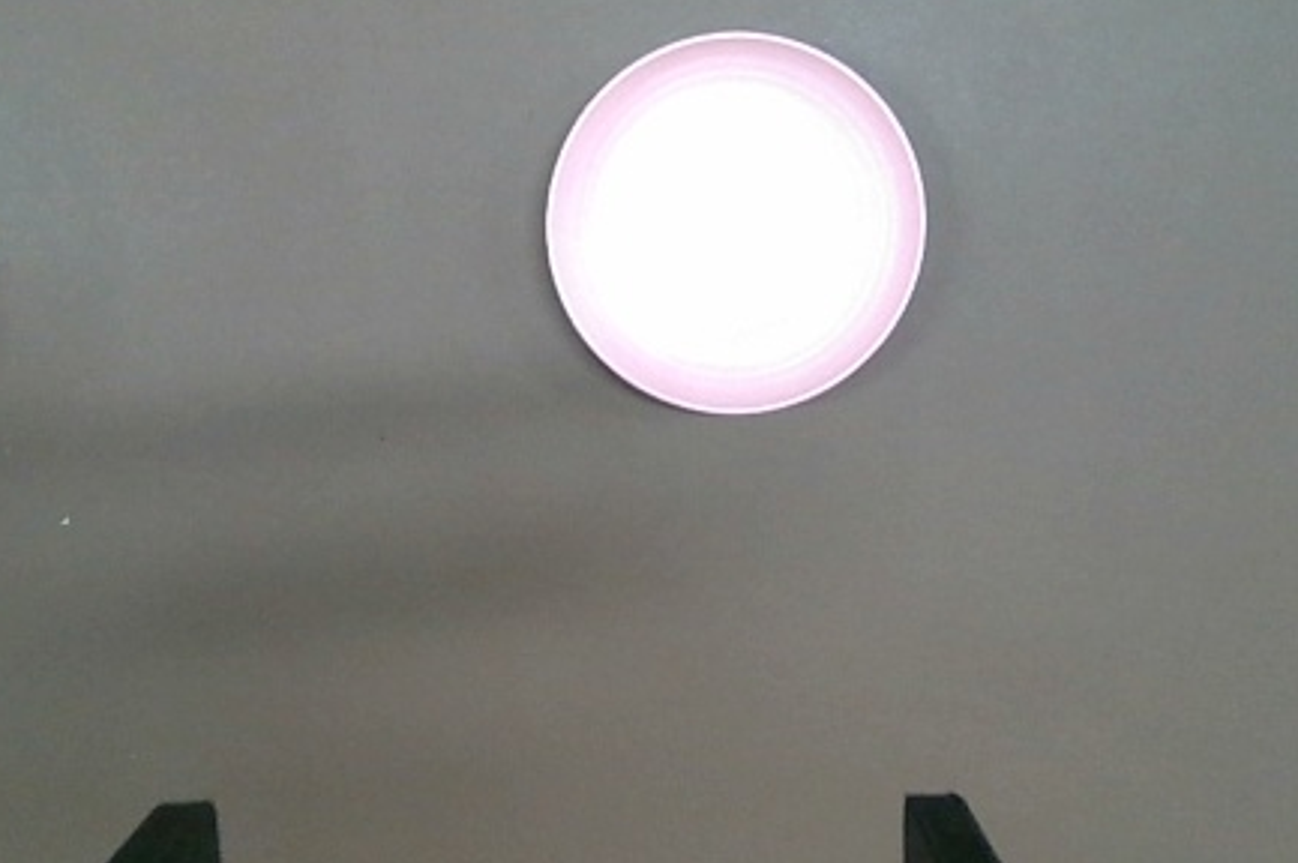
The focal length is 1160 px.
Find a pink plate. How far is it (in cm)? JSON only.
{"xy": [735, 208], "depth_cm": 61.7}
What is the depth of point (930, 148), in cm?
61.7
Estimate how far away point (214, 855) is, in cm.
14.8
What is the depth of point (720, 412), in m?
0.63
